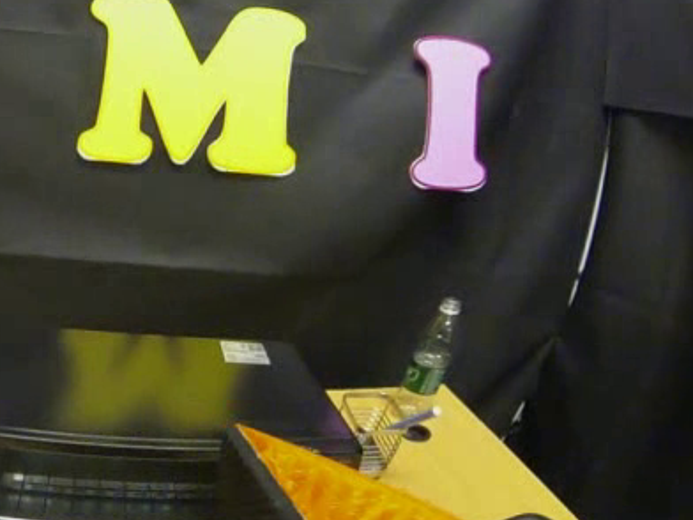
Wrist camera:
The electric oven at (114, 444) is less than 200 mm from camera, true? True or false? -> False.
In terms of distance from the camera, by what margin does the point at (207, 147) exceed the point at (510, 508)? -> 137 mm.
What is the distance between the camera and the point at (423, 367)? -> 770 mm.
